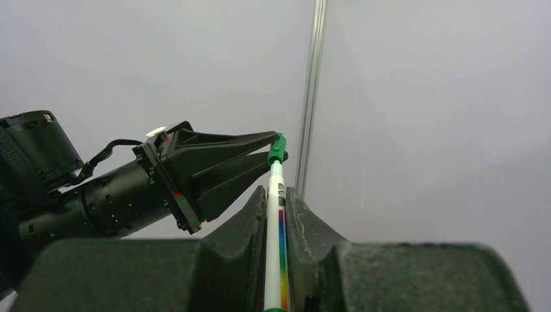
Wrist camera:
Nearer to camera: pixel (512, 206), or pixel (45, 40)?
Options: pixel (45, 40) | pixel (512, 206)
pixel (45, 40)
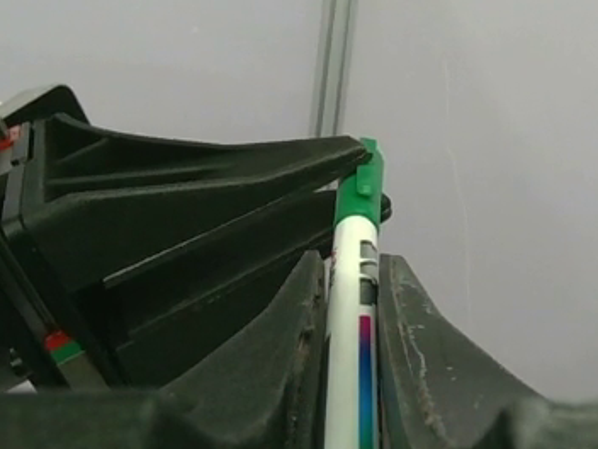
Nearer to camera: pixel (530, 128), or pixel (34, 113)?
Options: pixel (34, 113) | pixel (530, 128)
pixel (34, 113)
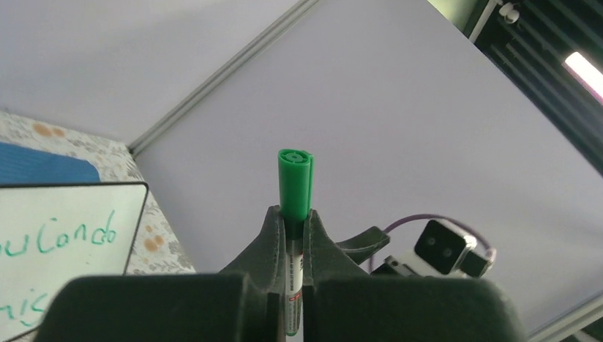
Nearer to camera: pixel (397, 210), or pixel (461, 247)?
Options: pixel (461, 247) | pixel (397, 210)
pixel (461, 247)
